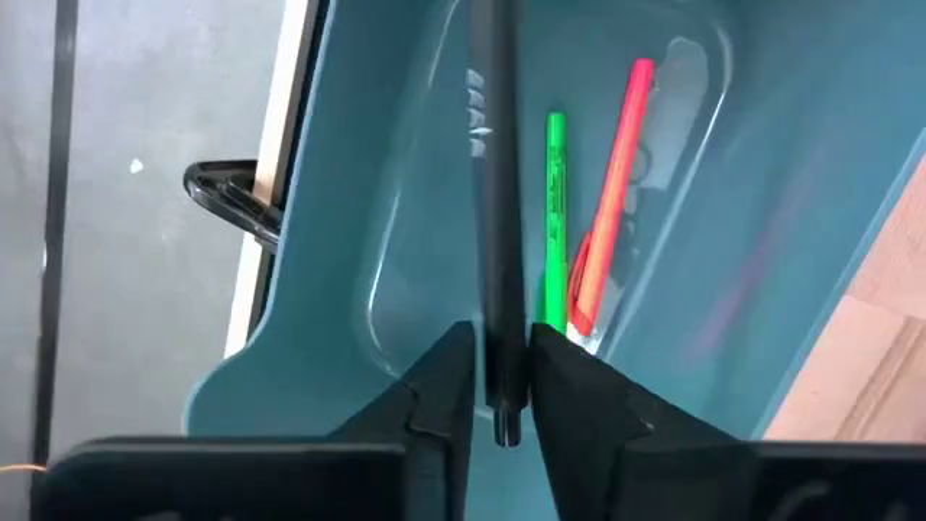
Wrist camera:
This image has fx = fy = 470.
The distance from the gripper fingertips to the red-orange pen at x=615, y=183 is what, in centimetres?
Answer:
approx. 15.4 cm
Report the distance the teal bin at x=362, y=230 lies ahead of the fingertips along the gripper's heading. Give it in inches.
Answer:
approx. 6.2 in
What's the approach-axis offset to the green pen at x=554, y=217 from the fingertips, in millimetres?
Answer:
approx. 142 mm
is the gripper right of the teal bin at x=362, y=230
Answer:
yes
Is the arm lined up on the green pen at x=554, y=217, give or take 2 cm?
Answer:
no
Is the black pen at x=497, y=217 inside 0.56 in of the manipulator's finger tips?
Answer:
no
